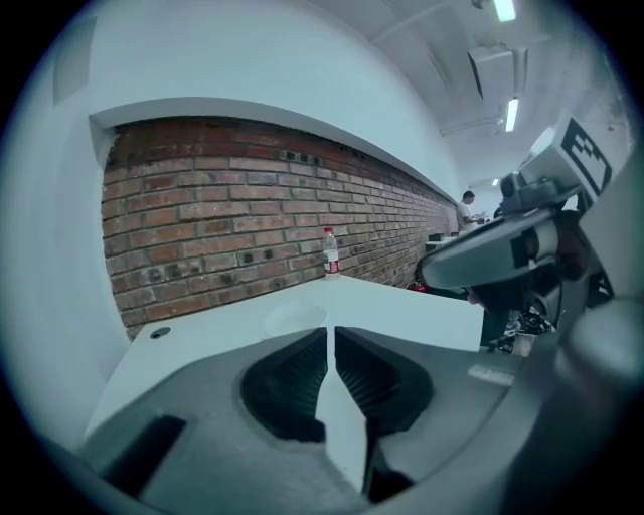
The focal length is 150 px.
- How far is pixel (368, 255) from where the picture was taken, in cm?
- Approximately 88.6 centimetres
- How far off is pixel (230, 231) from whoever took this picture, in cm?
- Approximately 46.5 centimetres
- How much further from the camera does pixel (407, 161) appear to be than pixel (231, 165), in cm?
- Approximately 45.6 centimetres
